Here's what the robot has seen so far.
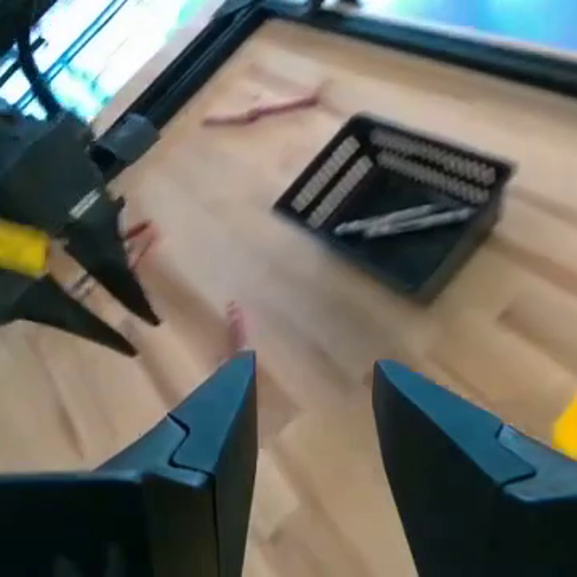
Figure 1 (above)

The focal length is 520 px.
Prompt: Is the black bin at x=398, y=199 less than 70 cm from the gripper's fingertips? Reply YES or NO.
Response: YES

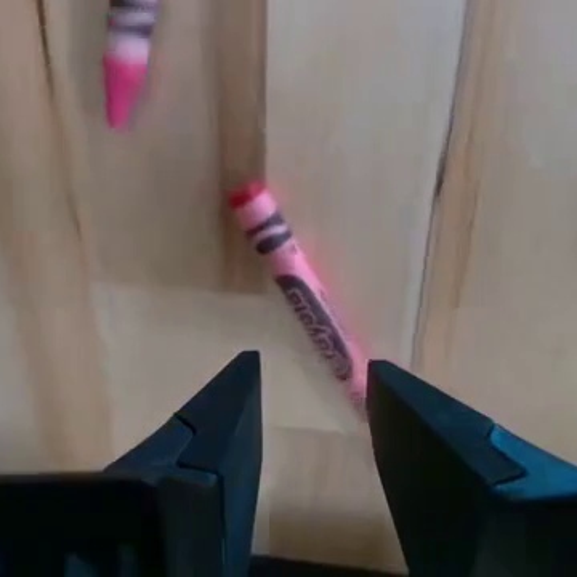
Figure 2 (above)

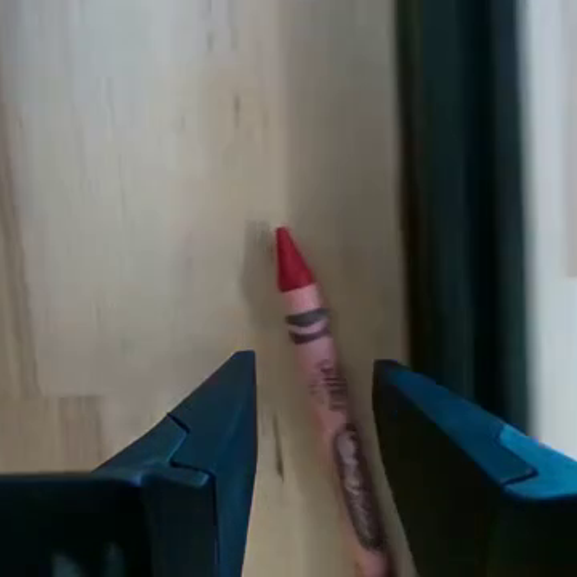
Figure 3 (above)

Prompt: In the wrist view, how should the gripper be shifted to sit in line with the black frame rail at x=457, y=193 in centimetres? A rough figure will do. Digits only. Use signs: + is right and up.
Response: (3, 4)

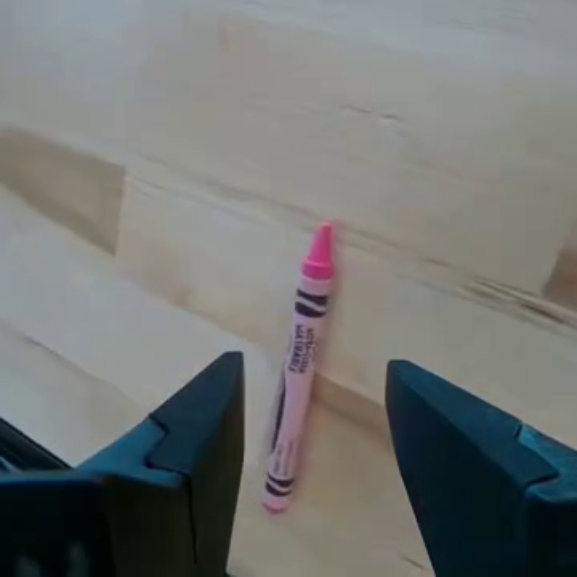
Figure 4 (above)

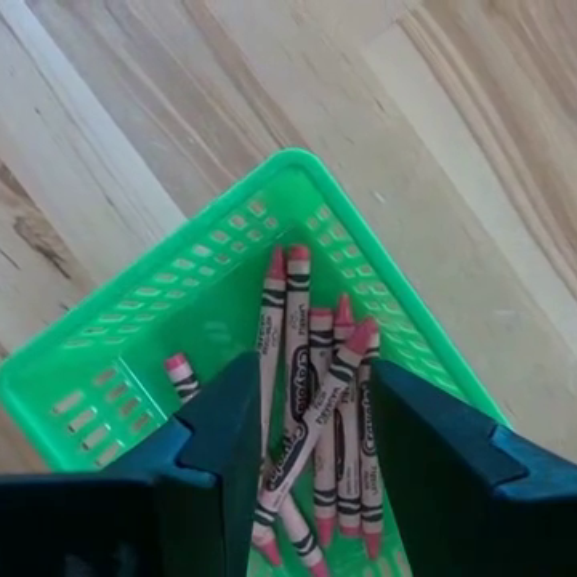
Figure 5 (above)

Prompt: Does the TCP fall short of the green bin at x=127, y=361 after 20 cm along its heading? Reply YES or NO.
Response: NO

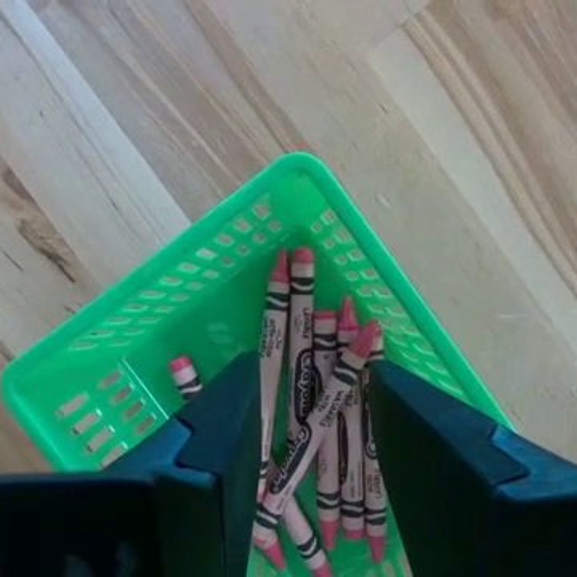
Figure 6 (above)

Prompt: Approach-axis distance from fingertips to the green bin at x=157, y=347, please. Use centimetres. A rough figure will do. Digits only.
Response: 9

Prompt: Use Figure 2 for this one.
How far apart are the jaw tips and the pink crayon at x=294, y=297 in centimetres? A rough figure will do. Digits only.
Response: 2

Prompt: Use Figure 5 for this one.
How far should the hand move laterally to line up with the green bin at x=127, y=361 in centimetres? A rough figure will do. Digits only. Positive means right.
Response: -7

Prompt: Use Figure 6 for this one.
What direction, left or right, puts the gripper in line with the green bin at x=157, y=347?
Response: left

